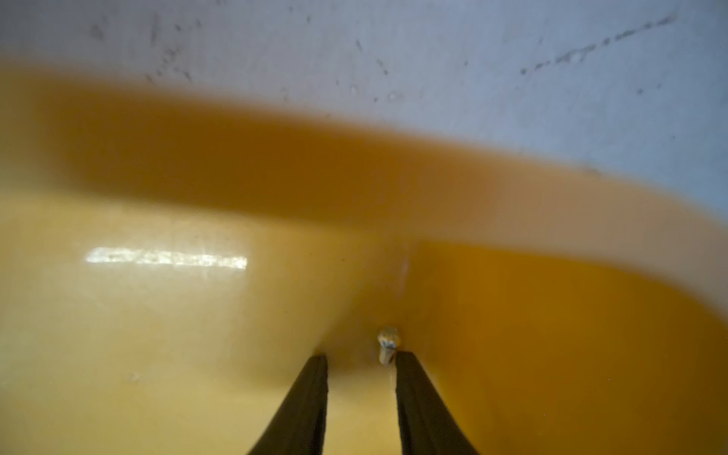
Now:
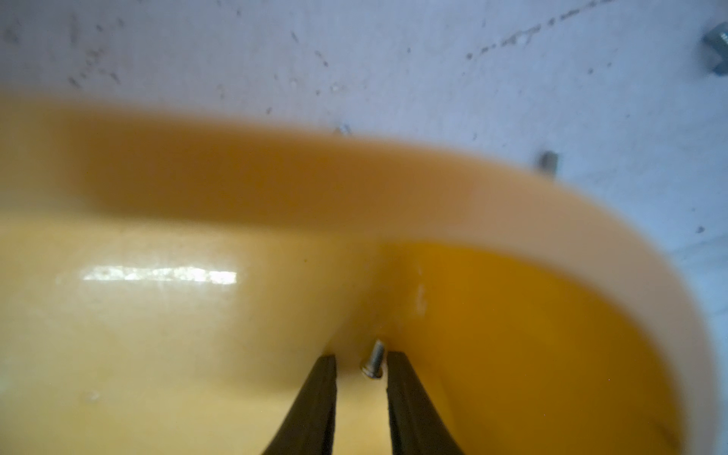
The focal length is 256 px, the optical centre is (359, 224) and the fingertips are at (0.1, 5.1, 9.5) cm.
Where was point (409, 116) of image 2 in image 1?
[460, 126]
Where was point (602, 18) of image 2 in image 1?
[656, 39]
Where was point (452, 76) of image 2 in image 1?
[505, 90]
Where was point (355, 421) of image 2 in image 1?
[378, 422]
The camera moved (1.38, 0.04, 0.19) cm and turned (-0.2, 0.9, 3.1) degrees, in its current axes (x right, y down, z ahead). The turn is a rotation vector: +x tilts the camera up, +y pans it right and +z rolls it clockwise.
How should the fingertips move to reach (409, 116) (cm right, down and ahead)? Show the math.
In image 1: (460, 126)
Lens distortion: small
Without the rotation = (460, 126) rotated by (0.2, -0.9, -3.1) degrees = (450, 120)
Disparity in x = 450 − 409 = 41 px
Pixels from centre = 450 − 359 = 91 px
Depth = (focal length × move right − pixels from centre × move ahead) ÷ disparity = (256 × 1.38 − 91 × 0.19) ÷ 41 = (353.28 − 17.29) ÷ 41 = 335.99 ÷ 41 = 8.2 cm
Right of the camera ≈ 1.6 cm
Down from the camera ≈ -3.2 cm
Offset = (right, down, depth) − fingertips = (1.6, -3.2, 8.2) − (0.1, 5.1, 9.5) = (1.5, -8.3, -1.3) cm
Between the fingers? no
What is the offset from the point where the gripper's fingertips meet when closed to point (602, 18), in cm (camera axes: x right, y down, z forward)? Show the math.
In image 1: (656, 39)
Lens distortion: small
Without the rotation = (656, 39) rotated by (0.2, -0.9, -3.1) degrees = (637, 25)
Disparity in x = 637 − 602 = 35 px
Pixels from centre = 637 − 359 = 278 px
Depth = (focal length × move right − pixels from centre × move ahead) ÷ disparity = (256 × 1.38 − 278 × 0.19) ÷ 35 = (353.28 − 52.82) ÷ 35 = 300.46 ÷ 35 = 8.6 cm
Right of the camera ≈ 8.2 cm
Down from the camera ≈ -6.4 cm
Offset = (right, down, depth) − fingertips = (8.2, -6.4, 8.6) − (0.1, 5.1, 9.5) = (8.1, -11.5, -0.9) cm
Between the fingers? no
